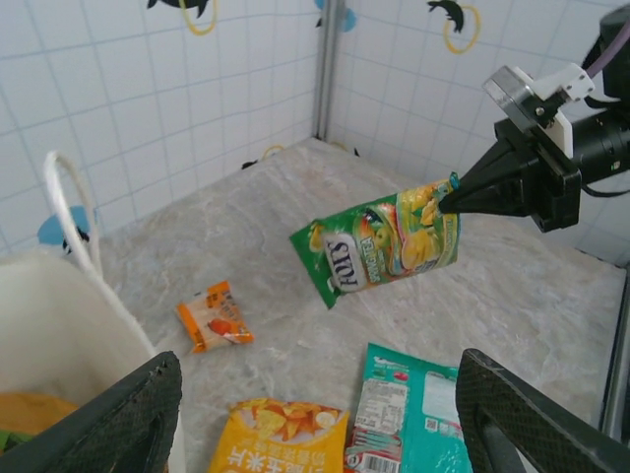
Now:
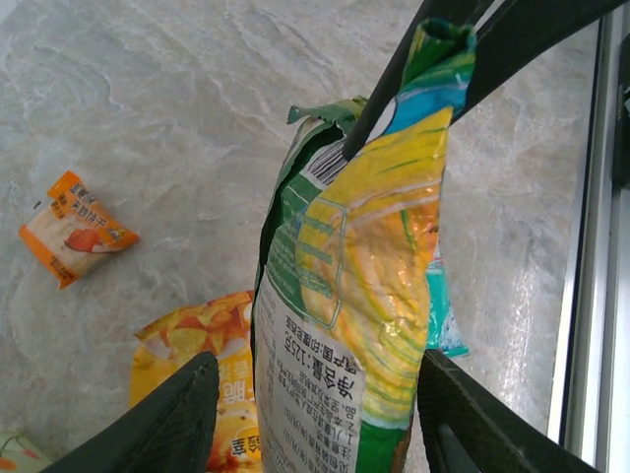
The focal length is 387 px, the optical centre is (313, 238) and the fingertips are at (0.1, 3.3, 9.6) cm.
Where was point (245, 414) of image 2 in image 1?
out of view
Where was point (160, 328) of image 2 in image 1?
[253, 405]
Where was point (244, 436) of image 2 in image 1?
out of view
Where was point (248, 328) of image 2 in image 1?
[318, 429]
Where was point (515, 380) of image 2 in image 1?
out of view
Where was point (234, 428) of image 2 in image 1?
out of view
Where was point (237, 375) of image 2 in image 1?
[299, 460]
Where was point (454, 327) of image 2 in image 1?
out of view
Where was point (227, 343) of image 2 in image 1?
[299, 433]
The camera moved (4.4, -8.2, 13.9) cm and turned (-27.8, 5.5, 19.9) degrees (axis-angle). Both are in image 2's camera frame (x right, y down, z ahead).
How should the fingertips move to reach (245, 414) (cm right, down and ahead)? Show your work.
Same point in image 1: out of view, so can't triangulate
Depth ~ 26.5 cm
Right of the camera = (x - centre x) * depth / focal length = (245 - 313) * 26.5 / 387 = -4.7 cm
Down from the camera = (y - centre y) * depth / focal length = (414 - 238) * 26.5 / 387 = 12.1 cm
Offset = (right, down, depth) - fingertips = (-4.7, 12.1, 26.5) - (0.1, 3.3, 9.6) = (-4.8, 8.8, 16.9) cm
Between the fingers? no
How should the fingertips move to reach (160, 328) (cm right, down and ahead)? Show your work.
Same point in image 1: (253, 405)
Lens distortion: small
Corrected for the turn = (253, 405) rotated by (27.8, -5.5, -19.9) degrees = (247, 228)
Shift in y = 228 - 328 = -100 px
Pixels from centre = 228 - 238 = -10 px
Depth = (focal length * move down - pixels from centre * move ahead) / shift = (387 * (-8.2) - (-10) * 13.9) / (-100) = (-3173.4 - (-139)) / (-100) = -3034.4 / (-100) = 30.3 cm
Right of the camera = (x - centre x) * depth / focal length = (160 - 313) * 30.3 / 387 = -12.0 cm
Down from the camera = (y - centre y) * depth / focal length = (328 - 238) * 30.3 / 387 = 7.0 cm
Offset = (right, down, depth) - fingertips = (-12.0, 7.0, 30.3) - (0.1, 3.3, 9.6) = (-12.1, 3.7, 20.7) cm
Between the fingers? no
